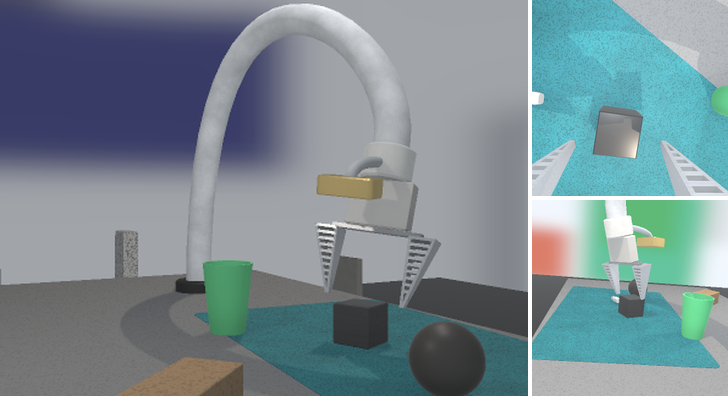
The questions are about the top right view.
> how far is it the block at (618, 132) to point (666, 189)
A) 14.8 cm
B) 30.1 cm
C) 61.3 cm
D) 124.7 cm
A) 14.8 cm
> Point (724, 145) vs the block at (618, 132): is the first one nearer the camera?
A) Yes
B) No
B) No
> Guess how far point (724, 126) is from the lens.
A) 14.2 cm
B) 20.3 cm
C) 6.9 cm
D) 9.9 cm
B) 20.3 cm
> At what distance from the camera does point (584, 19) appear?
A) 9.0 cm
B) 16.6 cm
B) 16.6 cm
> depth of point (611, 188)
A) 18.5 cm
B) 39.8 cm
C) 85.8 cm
A) 18.5 cm
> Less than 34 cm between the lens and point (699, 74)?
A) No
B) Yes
B) Yes
